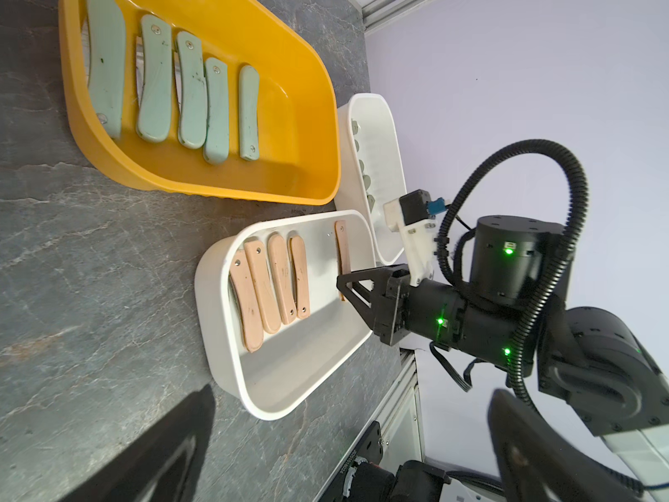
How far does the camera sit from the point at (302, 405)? About 37.0 cm
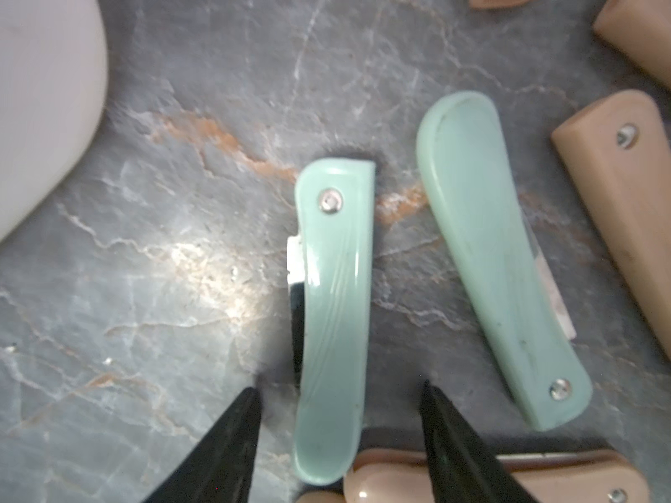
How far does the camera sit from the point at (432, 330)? About 9.1 cm
